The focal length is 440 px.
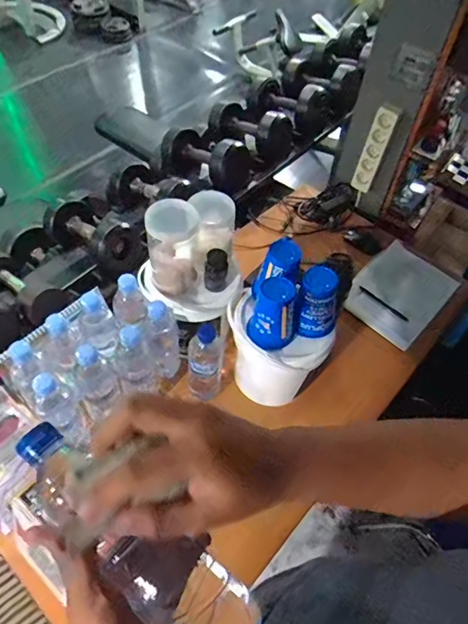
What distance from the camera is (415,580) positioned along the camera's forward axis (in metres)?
0.331

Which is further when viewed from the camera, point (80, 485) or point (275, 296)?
point (275, 296)

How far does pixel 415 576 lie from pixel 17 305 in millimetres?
900

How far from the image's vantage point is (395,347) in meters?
1.096

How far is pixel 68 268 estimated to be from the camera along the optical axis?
1.129m

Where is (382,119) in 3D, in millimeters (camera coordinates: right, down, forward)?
(417, -542, 1238)

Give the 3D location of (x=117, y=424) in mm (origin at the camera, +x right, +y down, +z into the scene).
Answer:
(-80, 77, 306)

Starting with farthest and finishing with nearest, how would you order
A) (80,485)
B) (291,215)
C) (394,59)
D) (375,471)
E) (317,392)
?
1. (291,215)
2. (394,59)
3. (317,392)
4. (375,471)
5. (80,485)

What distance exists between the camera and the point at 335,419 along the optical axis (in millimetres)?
1044

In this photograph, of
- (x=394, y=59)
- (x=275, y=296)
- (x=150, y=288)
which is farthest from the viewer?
(x=394, y=59)

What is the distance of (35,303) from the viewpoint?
3.087ft

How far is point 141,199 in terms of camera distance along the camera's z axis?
1.264 metres

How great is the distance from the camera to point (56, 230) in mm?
1160

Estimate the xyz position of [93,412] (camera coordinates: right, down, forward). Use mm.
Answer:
(-262, 188, 836)

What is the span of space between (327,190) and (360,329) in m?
0.580

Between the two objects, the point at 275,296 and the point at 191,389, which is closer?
the point at 275,296

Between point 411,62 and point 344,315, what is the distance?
0.706m

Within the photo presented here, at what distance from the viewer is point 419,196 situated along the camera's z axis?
1.466 meters

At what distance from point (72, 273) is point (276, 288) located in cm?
62.1

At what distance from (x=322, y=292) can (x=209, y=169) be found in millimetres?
715

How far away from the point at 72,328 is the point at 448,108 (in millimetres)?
1372

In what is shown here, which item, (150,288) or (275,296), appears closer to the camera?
(275,296)

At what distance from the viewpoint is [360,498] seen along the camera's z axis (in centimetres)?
36.9
